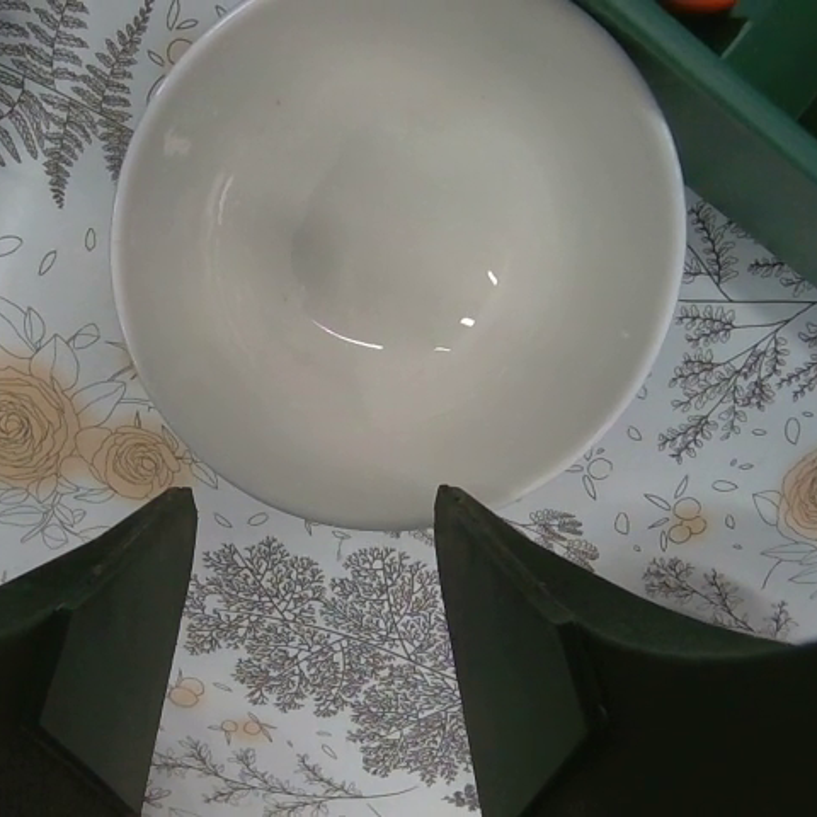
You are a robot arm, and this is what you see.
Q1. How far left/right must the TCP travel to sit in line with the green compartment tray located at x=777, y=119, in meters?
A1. Right 0.077 meters

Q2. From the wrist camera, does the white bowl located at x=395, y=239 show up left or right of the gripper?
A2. Right

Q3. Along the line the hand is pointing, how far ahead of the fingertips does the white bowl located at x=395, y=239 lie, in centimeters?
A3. 8.3 centimeters

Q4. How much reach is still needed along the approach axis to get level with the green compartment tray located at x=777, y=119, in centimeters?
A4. 2.6 centimeters

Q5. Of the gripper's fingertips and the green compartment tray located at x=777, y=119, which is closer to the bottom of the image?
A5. The gripper's fingertips

